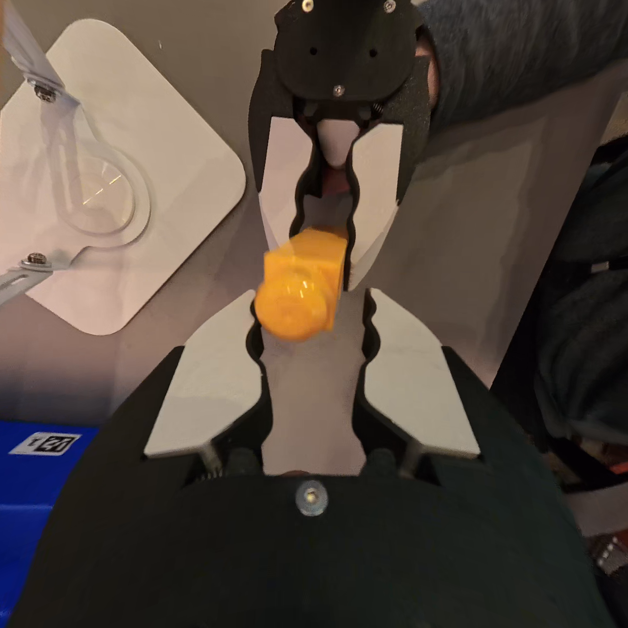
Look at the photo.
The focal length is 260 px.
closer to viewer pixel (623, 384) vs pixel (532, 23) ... Pixel (532, 23).
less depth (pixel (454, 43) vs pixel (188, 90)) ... Pixel (454, 43).
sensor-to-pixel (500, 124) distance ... 27.3 centimetres.
